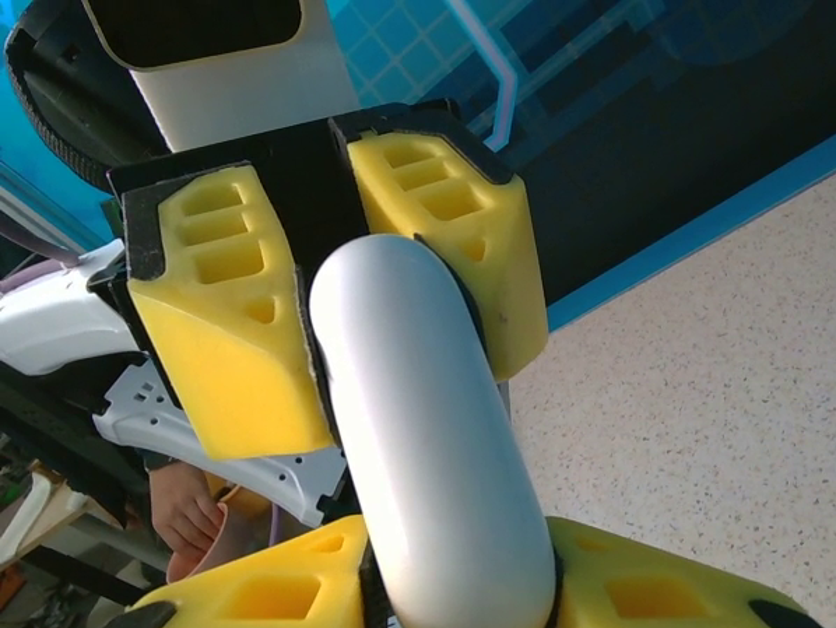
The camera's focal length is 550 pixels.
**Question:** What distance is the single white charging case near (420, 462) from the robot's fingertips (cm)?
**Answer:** 3.4 centimeters, roughly.

